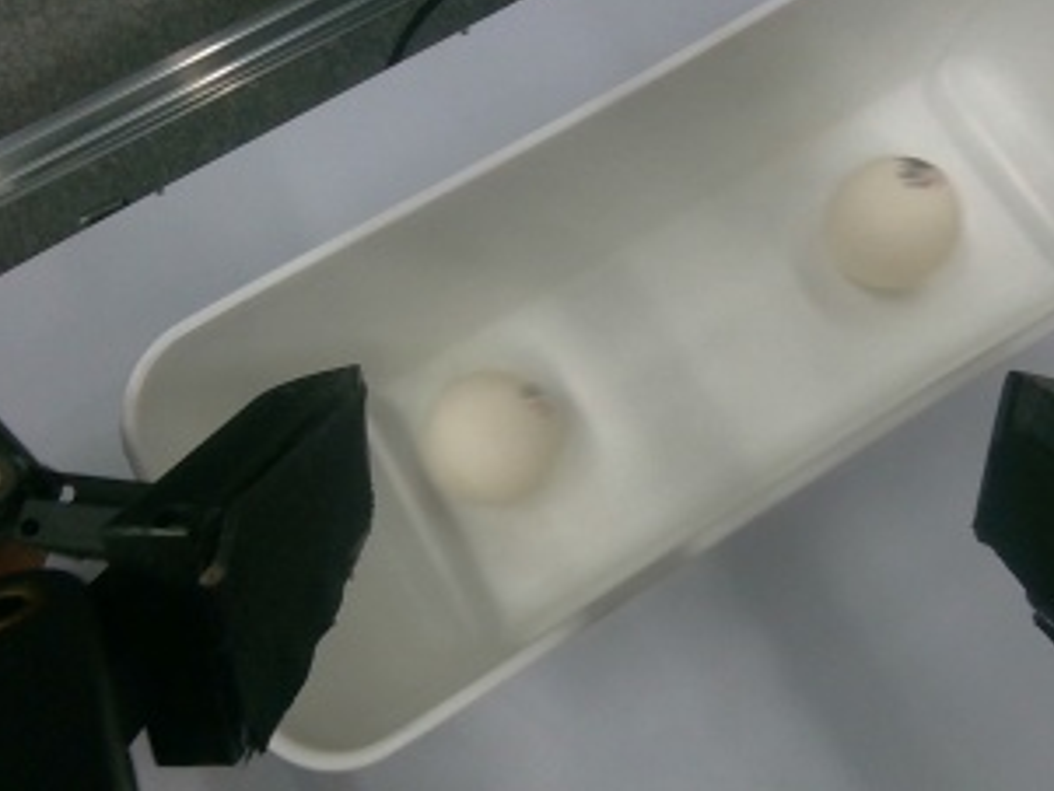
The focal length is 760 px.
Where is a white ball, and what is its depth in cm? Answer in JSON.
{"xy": [894, 204], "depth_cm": 24.0}
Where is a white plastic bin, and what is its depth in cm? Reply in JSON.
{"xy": [607, 267], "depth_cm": 25.4}
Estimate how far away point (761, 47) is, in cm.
18.5
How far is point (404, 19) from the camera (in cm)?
110.0
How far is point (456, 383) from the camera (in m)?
0.242
